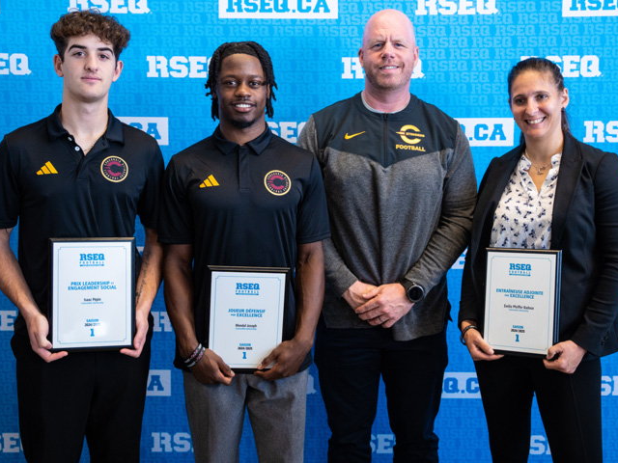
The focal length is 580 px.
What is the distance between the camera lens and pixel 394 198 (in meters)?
1.95

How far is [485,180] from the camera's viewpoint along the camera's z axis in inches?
76.3

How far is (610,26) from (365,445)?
2.06 metres

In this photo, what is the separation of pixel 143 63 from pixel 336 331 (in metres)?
1.44

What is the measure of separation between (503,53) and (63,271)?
6.58 feet

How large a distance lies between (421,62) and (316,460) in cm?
192

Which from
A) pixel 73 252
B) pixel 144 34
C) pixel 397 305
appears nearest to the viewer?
pixel 73 252

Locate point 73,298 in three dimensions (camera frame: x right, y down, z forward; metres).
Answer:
(-0.68, 0.19, 1.67)

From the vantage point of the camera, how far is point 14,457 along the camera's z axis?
273cm

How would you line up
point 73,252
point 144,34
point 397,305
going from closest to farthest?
point 73,252 → point 397,305 → point 144,34

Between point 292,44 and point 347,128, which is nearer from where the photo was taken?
point 347,128

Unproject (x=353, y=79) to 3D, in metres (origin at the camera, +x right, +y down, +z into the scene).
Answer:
(0.20, -0.67, 2.55)

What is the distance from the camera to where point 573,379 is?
5.61 feet

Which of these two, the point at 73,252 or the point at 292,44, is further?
the point at 292,44

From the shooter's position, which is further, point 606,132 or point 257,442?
point 606,132

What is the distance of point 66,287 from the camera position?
165 centimetres

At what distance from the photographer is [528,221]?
1748 millimetres

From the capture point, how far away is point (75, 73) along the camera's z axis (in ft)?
5.75

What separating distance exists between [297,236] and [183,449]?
148 cm

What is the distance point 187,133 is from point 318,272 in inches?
43.0

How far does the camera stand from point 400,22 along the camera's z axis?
2.02m

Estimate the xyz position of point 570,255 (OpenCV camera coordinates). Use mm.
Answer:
(770, 70, 1700)

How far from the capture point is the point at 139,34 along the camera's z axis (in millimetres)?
2499
